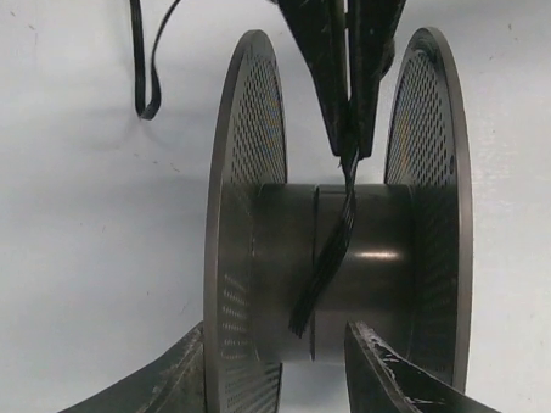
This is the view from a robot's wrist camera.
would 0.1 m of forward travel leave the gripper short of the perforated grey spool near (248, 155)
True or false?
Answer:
False.
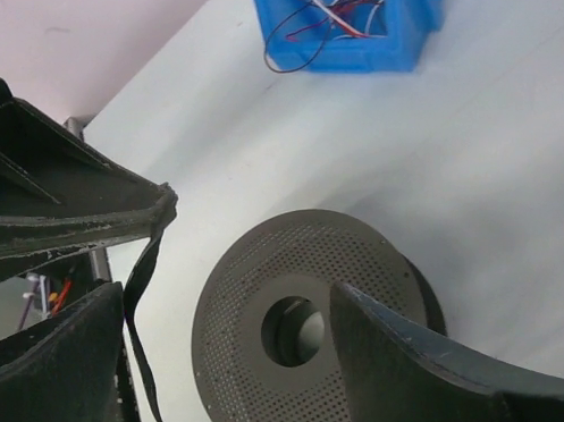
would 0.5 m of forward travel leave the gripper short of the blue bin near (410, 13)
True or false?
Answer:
False.
